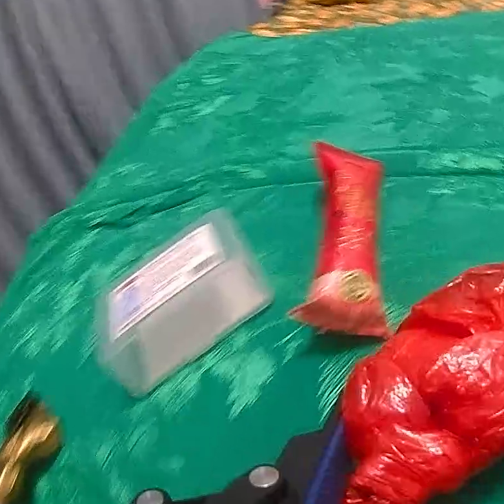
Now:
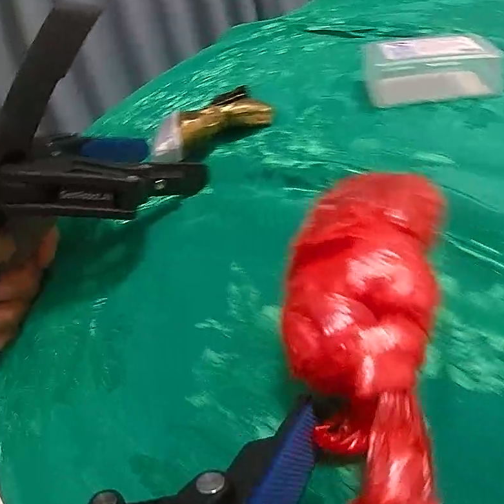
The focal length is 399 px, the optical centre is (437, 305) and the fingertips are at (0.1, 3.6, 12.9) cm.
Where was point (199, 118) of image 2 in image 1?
[5, 470]
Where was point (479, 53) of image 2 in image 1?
[216, 266]
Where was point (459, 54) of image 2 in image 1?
[186, 284]
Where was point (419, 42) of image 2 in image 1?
[148, 274]
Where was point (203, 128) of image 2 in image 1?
[12, 484]
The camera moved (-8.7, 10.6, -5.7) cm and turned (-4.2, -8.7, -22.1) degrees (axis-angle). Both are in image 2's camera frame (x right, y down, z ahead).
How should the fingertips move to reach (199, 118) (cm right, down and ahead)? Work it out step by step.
Same point in image 1: (5, 470)
Lens distortion: too large to triangulate
Depth by eye ≈ 19.4 cm
Right of the camera ≈ -14.7 cm
Down from the camera ≈ -11.5 cm
From the fingertips = (right, down, depth) - fingertips = (-14.7, -11.5, 19.4) - (0.1, 3.6, 12.9) = (-14.8, -15.1, 6.5) cm
Between the fingers? no
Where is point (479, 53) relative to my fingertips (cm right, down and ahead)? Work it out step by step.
Same point in image 1: (216, 266)
Lens distortion: too large to triangulate
Depth by eye ≈ 22.4 cm
Right of the camera ≈ 2.8 cm
Down from the camera ≈ -16.6 cm
From the fingertips = (right, down, depth) - fingertips = (2.8, -16.6, 22.4) - (0.1, 3.6, 12.9) = (2.7, -20.2, 9.5) cm
Between the fingers? no
